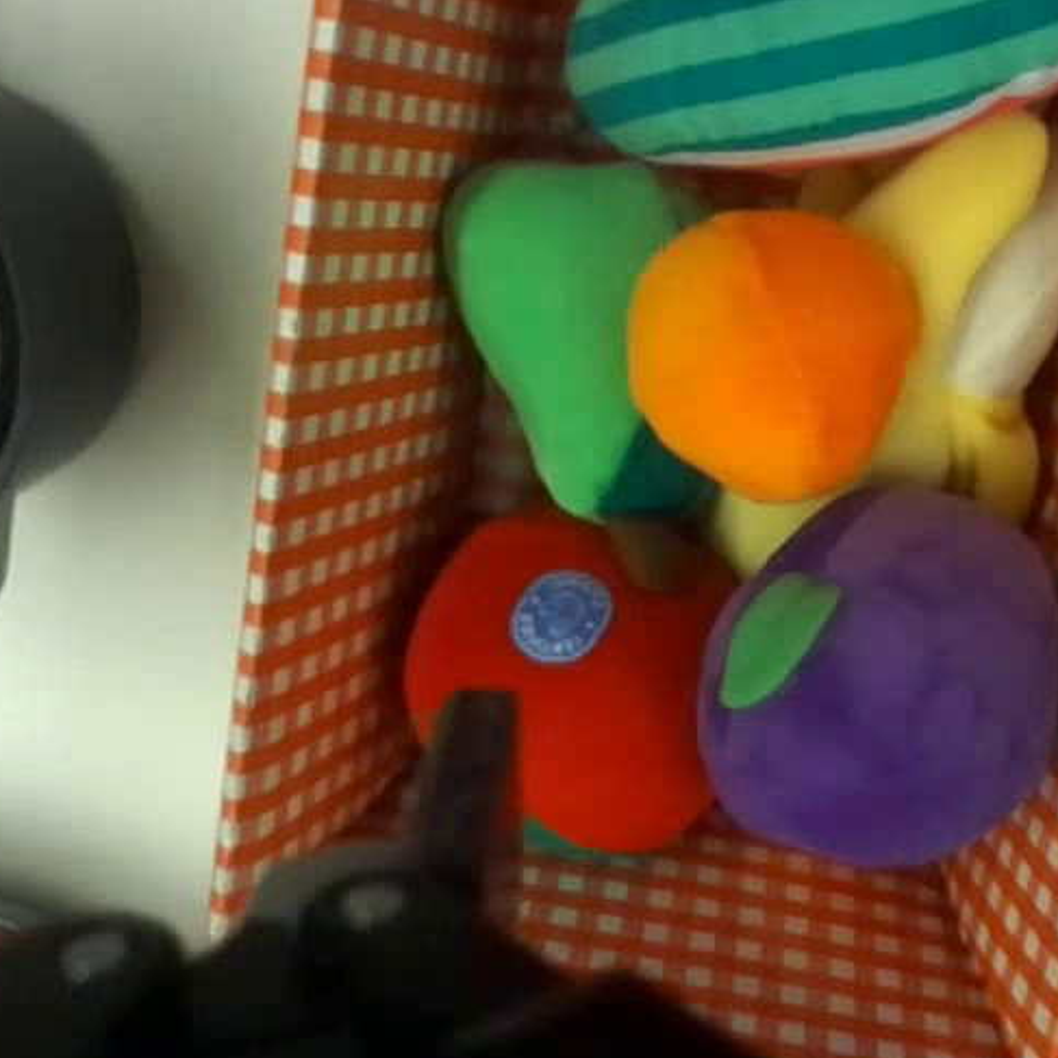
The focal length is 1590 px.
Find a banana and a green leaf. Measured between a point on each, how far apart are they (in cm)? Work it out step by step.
Banana: pixel (954, 253), depth ≈ 31.2 cm
Green leaf: pixel (778, 641), depth ≈ 29.3 cm
Gap in the image plane ≈ 8.3 cm
Depth gap = 31.2 - 29.3 = 1.9 cm
Straight-line distance = √(gap in the image plane² + depth gap²) = √(8.3² + 1.9²) = 8.5 cm
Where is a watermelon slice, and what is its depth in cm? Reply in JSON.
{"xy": [889, 3], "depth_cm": 26.2}
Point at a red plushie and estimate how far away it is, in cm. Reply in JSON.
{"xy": [585, 711], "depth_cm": 33.6}
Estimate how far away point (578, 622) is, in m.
0.335
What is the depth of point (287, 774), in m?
0.344
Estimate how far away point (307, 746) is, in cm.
35.0
